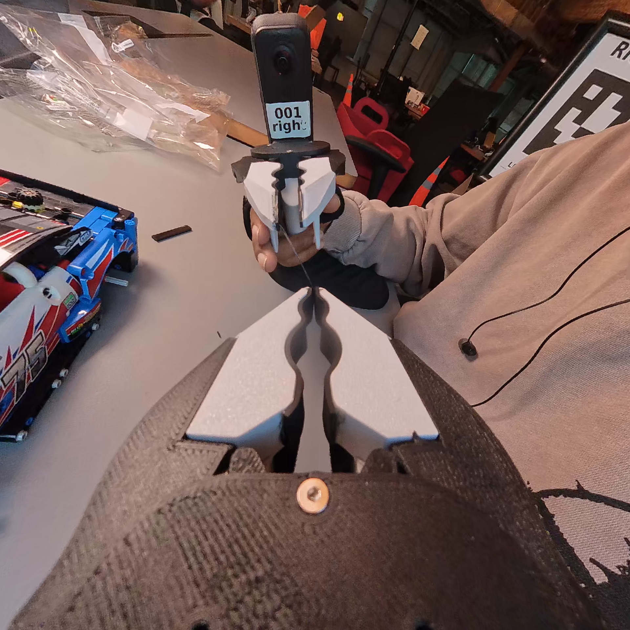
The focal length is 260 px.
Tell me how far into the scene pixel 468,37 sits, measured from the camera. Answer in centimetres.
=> 453.0 centimetres
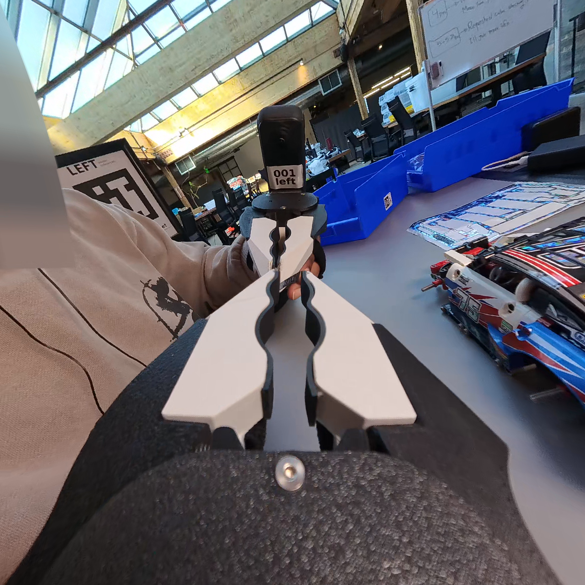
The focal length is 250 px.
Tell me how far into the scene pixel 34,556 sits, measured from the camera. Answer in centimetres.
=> 4.2 centimetres
